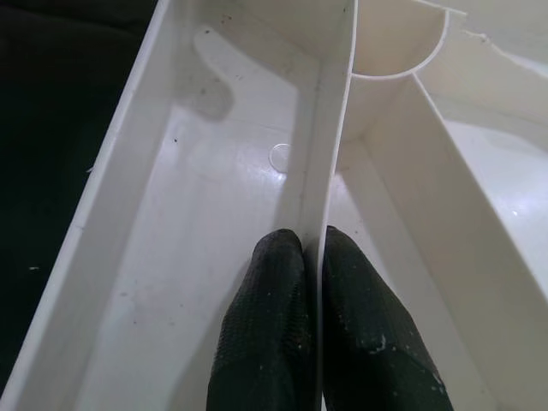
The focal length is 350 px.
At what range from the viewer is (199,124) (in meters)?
0.138

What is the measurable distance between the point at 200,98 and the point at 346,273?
10.2cm

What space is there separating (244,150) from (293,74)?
0.045 m

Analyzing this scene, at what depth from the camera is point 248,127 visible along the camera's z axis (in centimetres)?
14.2

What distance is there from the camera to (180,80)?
138mm

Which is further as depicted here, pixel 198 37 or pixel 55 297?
pixel 198 37

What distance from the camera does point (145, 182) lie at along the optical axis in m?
0.120

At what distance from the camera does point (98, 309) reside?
3.82 inches

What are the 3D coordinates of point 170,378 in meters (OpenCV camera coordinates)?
(-0.029, 0.050, 0.098)

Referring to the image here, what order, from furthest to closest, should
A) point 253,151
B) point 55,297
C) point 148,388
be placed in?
point 253,151 > point 148,388 > point 55,297

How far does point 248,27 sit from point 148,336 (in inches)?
5.33

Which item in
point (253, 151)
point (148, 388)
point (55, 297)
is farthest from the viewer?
point (253, 151)

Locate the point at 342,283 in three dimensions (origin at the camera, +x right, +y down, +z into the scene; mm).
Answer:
(13, 16, 69)

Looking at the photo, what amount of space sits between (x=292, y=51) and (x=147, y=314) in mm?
125

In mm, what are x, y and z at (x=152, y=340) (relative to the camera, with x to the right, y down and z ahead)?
(-36, 41, 102)

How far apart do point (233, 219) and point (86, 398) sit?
0.065m

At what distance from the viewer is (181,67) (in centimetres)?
13.9

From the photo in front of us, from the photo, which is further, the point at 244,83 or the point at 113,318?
the point at 244,83

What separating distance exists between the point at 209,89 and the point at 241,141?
0.028m

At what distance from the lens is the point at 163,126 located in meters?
0.130

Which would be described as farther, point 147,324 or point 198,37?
point 198,37

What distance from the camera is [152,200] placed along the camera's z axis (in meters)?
0.120

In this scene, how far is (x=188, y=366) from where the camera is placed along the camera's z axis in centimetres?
9.9
